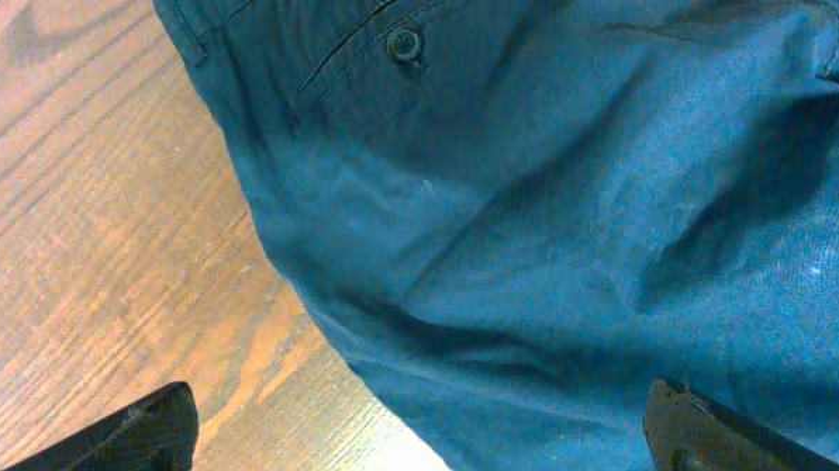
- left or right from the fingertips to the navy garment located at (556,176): right
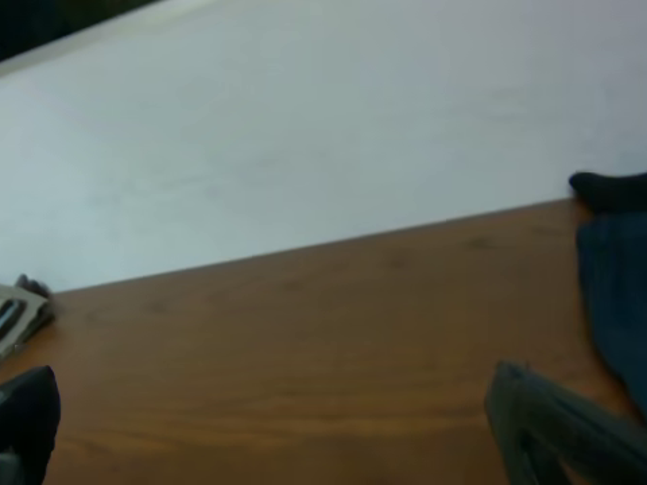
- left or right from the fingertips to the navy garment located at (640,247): right
